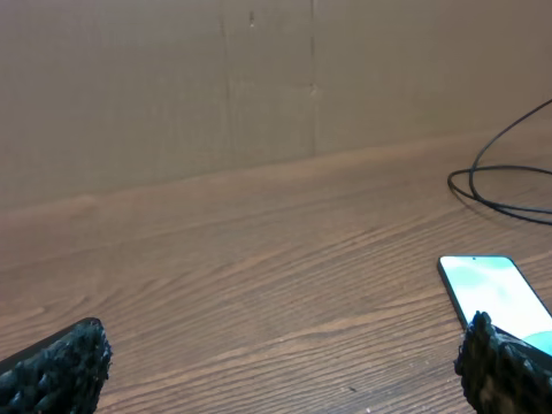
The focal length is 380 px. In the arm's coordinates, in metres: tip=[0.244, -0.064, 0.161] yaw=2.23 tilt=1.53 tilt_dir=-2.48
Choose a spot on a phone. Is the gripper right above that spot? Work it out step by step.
Phone: at (489, 288)
Where the gripper would land: below the picture
Error right in the picture ≈ 0.183 m
Error up in the picture ≈ 0.204 m
Picture right, in the arm's axes = (cos(yaw), sin(yaw)) = (cos(2.23), sin(2.23)) = (-0.612, 0.790)
Picture up, in the arm's axes = (-sin(yaw), cos(yaw)) = (-0.790, -0.612)
Move = error right * picture right + error up * picture up = 0.183 * (-0.612, 0.790) + 0.204 * (-0.790, -0.612) = (-0.273, 0.020) m
Target = tip + move = (0.244, -0.064) + (-0.273, 0.020) = (-0.029, -0.044) m
Length of the move = sqrt((-0.273)^2 + 0.020^2) = 0.274 m
Lined up (within 0.02 m)? 0.274 >= 0.02, so no
